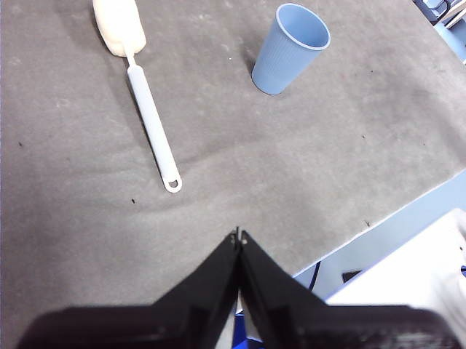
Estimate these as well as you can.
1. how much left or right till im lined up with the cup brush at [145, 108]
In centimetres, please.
10.9 cm left
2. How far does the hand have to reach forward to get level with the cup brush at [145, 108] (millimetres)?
279 mm
